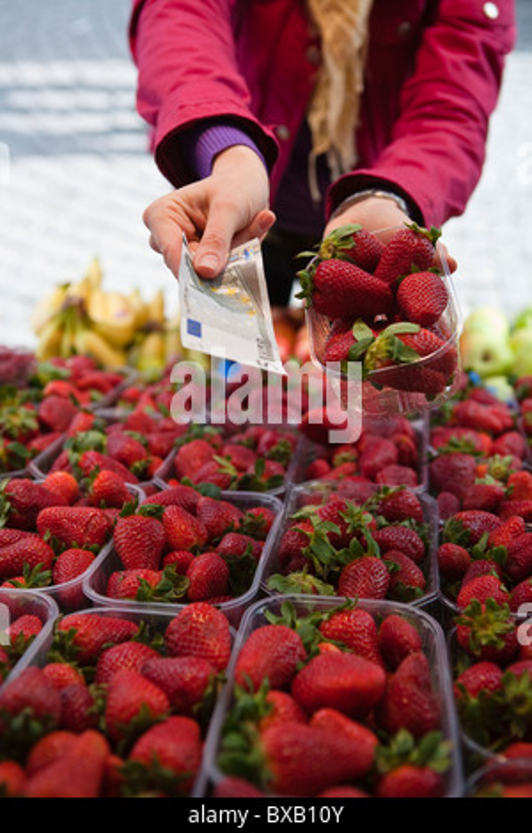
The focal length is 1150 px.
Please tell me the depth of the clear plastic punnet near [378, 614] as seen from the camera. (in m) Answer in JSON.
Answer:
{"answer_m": 0.643}
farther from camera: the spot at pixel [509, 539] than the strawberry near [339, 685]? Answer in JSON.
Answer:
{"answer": true}
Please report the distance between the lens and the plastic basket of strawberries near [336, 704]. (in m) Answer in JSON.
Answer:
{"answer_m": 0.564}
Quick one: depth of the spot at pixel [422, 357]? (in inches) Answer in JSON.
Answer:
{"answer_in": 26.2}
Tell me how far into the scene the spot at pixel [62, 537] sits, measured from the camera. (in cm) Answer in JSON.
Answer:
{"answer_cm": 72.5}
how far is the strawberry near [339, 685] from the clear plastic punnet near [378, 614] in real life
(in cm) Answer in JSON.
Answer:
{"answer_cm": 8.7}
